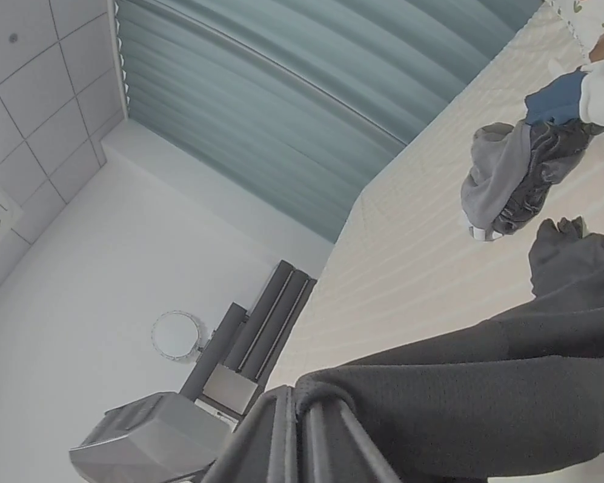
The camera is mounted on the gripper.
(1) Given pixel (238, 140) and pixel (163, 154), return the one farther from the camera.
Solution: pixel (163, 154)
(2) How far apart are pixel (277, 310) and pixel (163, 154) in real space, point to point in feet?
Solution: 6.8
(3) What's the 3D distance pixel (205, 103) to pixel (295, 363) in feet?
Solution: 7.4
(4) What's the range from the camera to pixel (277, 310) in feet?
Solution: 10.2
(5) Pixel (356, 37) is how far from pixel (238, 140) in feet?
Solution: 5.0
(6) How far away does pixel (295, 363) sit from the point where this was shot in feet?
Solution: 4.4
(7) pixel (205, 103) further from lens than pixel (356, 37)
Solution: Yes
